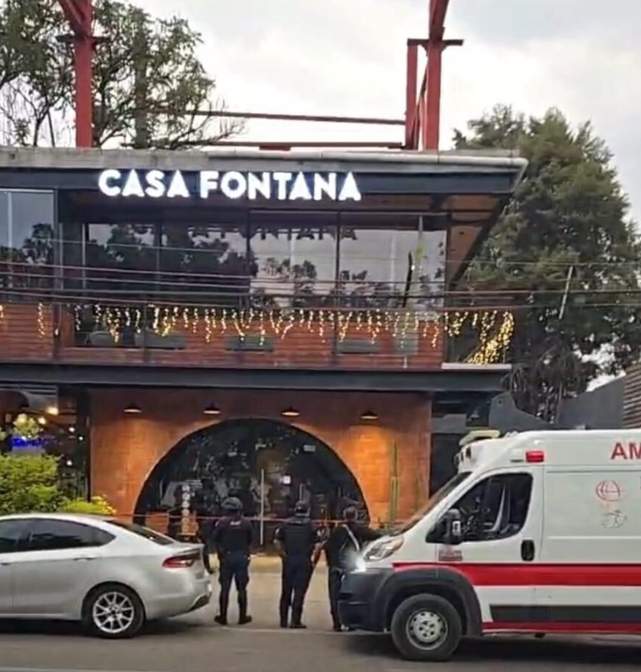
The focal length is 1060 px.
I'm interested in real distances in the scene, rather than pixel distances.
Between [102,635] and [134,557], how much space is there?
93 centimetres

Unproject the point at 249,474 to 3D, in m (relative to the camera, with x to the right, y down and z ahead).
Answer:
(-1.49, 2.90, 22.12)

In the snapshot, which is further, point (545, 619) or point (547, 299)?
point (547, 299)

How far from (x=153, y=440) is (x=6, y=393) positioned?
3070 mm

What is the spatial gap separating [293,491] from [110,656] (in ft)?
38.1

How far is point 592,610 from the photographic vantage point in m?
10.6

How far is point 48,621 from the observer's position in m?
12.8

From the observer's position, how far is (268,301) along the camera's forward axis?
21110mm

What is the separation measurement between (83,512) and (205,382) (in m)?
4.53

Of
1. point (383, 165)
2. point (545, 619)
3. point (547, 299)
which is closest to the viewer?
point (545, 619)

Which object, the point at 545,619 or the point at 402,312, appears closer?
the point at 545,619

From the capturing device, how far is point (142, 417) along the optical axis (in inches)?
844

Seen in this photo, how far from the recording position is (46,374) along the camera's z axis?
66.2 feet

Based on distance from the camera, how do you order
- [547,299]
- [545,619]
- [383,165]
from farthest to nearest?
[547,299] → [383,165] → [545,619]

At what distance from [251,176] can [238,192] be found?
39 centimetres

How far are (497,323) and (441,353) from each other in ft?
5.50

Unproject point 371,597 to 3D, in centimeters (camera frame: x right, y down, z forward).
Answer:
(52, 267, 1082)

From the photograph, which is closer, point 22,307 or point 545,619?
point 545,619

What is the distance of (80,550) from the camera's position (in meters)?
12.0

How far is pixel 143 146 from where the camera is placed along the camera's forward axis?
36544 millimetres

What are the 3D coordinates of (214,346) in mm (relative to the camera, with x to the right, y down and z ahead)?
(-2098, 209, 20804)

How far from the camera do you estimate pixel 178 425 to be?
21.5m

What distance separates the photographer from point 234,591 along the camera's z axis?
52.1 ft
